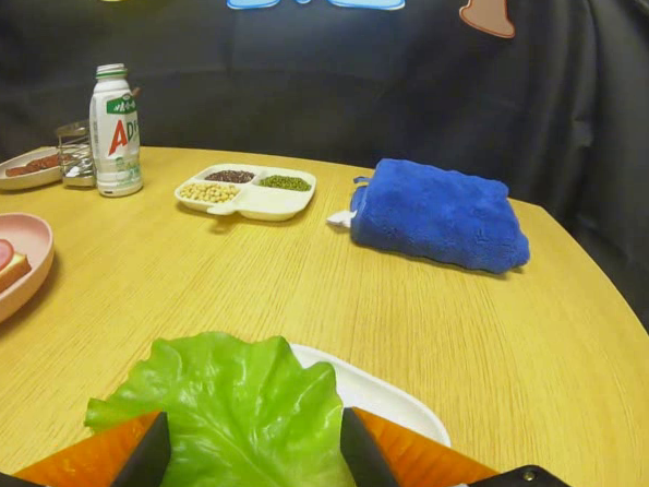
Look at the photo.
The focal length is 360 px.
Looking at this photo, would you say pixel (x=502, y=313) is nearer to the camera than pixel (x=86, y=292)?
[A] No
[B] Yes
A
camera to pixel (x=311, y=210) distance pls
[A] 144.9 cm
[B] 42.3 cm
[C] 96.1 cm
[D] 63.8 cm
B
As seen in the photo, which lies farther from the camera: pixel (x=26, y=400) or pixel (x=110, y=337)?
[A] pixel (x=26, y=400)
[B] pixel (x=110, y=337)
B
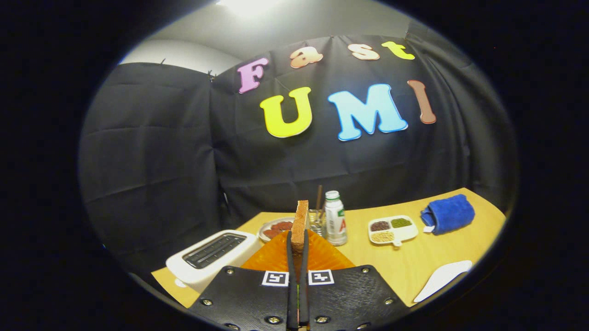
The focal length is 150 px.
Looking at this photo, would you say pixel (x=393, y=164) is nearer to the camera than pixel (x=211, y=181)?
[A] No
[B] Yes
B
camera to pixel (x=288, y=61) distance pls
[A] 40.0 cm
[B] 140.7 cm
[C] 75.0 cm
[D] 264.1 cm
C
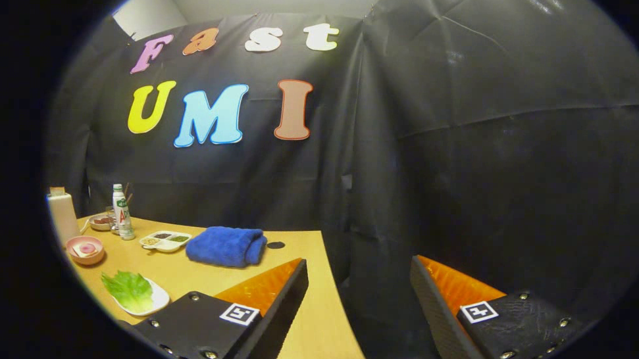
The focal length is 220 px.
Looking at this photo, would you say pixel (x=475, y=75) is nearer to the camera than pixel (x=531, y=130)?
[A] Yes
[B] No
B
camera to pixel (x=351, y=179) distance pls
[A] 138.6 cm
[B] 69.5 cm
B
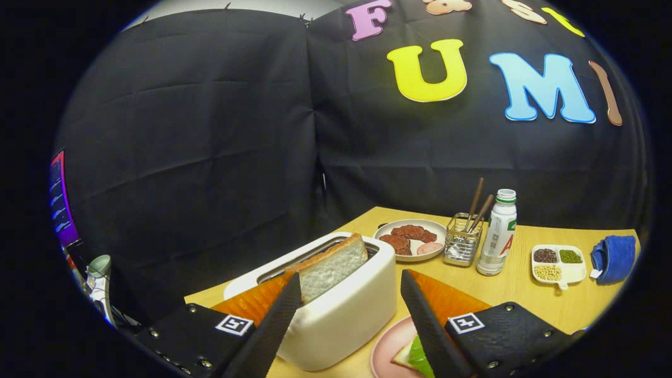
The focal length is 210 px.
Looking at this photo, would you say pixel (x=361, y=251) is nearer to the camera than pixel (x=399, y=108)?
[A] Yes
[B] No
A
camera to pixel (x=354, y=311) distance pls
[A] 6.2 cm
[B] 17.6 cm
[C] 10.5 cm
B
